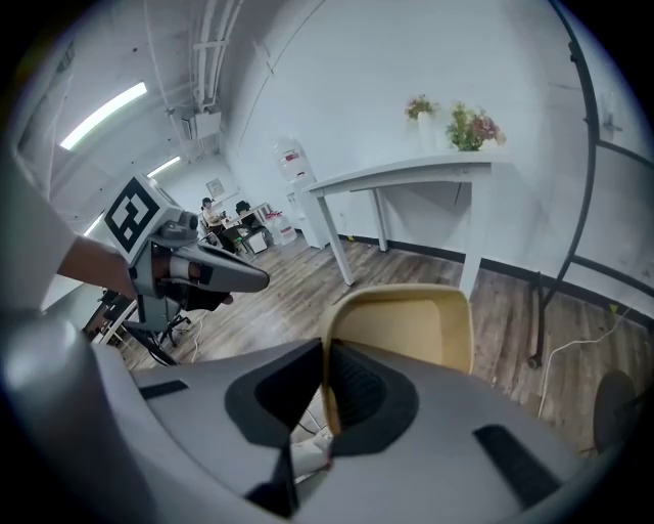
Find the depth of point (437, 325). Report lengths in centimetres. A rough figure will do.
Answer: Depth: 14 centimetres.
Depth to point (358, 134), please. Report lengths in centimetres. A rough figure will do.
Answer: About 94 centimetres.
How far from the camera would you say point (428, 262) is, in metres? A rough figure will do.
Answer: Depth: 1.06 metres.
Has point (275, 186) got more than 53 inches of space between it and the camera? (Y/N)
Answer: Y
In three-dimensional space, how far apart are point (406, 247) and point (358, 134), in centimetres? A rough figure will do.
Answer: It comes to 98 centimetres.
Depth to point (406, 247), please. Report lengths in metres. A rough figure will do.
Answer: It's about 1.25 metres away.
